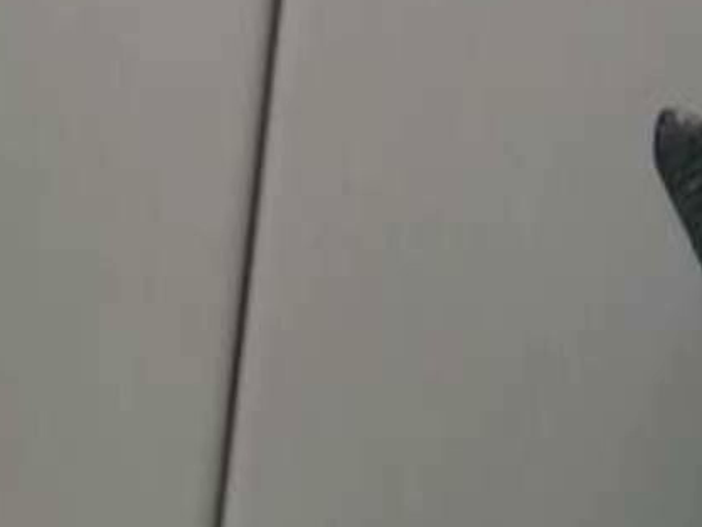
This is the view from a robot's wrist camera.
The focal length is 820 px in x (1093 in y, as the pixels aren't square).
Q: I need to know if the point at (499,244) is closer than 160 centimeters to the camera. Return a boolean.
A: true
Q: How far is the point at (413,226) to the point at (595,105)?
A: 14.7 centimeters
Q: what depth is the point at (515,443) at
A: 69.1 centimeters
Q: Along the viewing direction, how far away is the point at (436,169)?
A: 64.0 centimeters
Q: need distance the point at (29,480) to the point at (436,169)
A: 43.0 centimeters
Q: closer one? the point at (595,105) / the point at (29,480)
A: the point at (595,105)
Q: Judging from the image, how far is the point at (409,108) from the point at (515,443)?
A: 21.9 centimeters
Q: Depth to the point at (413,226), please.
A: 65.3 centimeters
